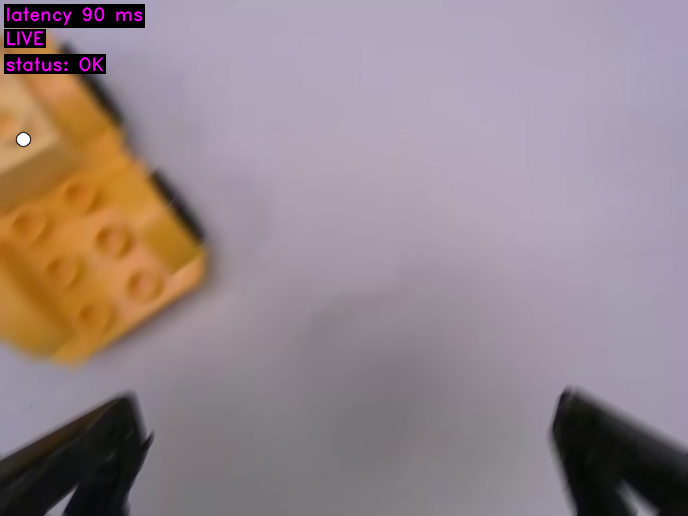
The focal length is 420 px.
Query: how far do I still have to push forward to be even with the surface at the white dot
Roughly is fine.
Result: Roughly 40 millimeters ahead of the tips.
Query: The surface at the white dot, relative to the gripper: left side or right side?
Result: Left, I think.
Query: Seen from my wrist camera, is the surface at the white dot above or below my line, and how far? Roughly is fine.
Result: Approximately 54 millimeters up.
